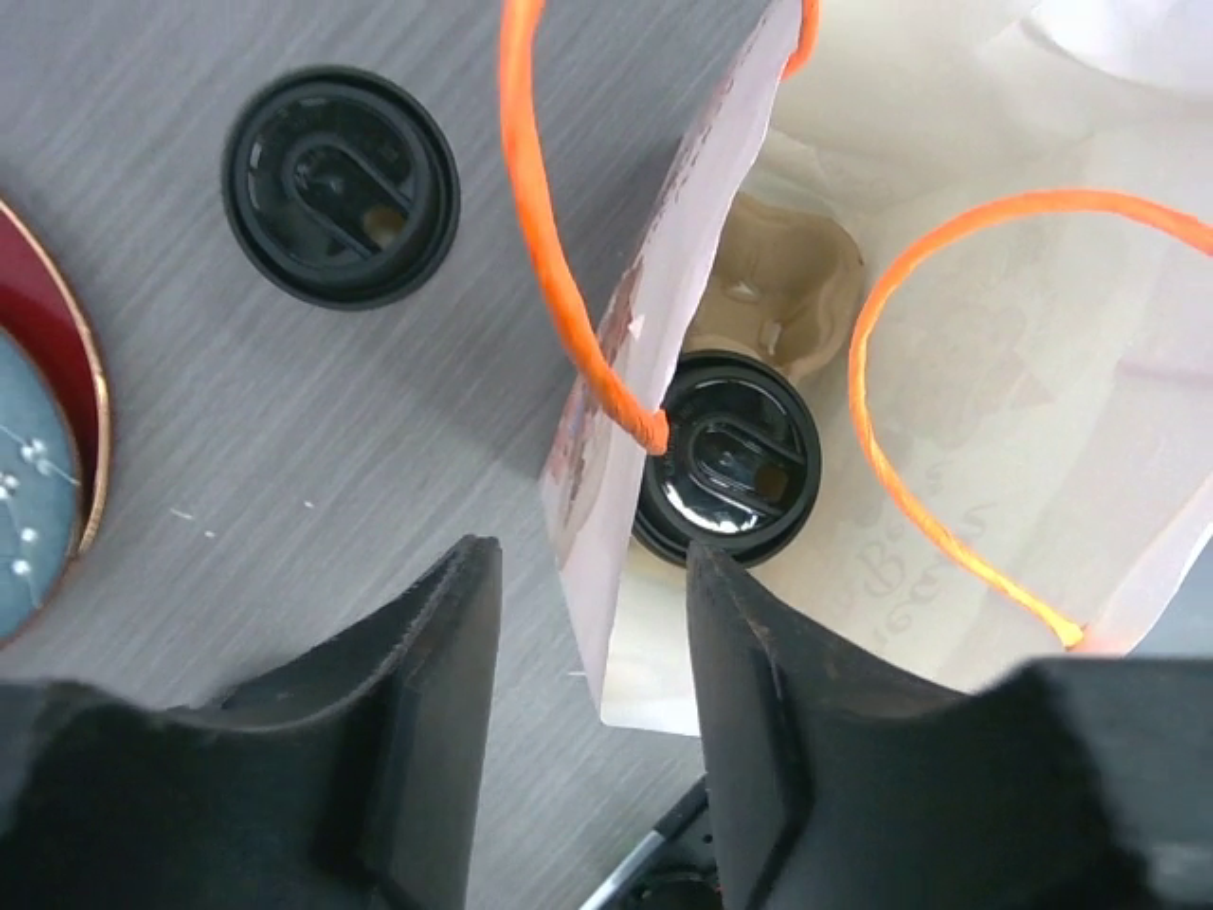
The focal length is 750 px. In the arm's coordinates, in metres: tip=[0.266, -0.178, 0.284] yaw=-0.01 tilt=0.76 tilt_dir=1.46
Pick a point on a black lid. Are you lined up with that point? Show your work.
Black lid: pixel (338, 165)
Spot straight below the gripper: (550, 431)
Gap right in the image ~ -0.080 m
Gap up in the image ~ 0.109 m
Image right, in the arm's axes = (cos(yaw), sin(yaw)) = (cos(-0.01), sin(-0.01)) = (1.000, -0.010)
Image up, in the arm's axes = (-sin(yaw), cos(yaw)) = (0.010, 1.000)
Move = gap right * image right + gap up * image up = -0.080 * (1.000, -0.010) + 0.109 * (0.010, 1.000) = (-0.079, 0.110) m
Target = tip + move = (0.266, -0.178) + (-0.079, 0.110) = (0.187, -0.068) m
Length of the move = sqrt((-0.079)**2 + 0.110**2) = 0.135 m
Lined up (within 0.02 m)? 0.135 >= 0.02, so no
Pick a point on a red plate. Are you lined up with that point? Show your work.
Red plate: pixel (44, 321)
Spot straight below the gripper: (550, 431)
Gap right in the image ~ -0.251 m
Gap up in the image ~ 0.058 m
Image right, in the arm's axes = (cos(yaw), sin(yaw)) = (cos(-0.01), sin(-0.01)) = (1.000, -0.010)
Image up, in the arm's axes = (-sin(yaw), cos(yaw)) = (0.010, 1.000)
Move = gap right * image right + gap up * image up = -0.251 * (1.000, -0.010) + 0.058 * (0.010, 1.000) = (-0.250, 0.061) m
Target = tip + move = (0.266, -0.178) + (-0.250, 0.061) = (0.016, -0.117) m
Length of the move = sqrt((-0.250)**2 + 0.061**2) = 0.257 m
Lined up (within 0.02 m)? 0.257 >= 0.02, so no
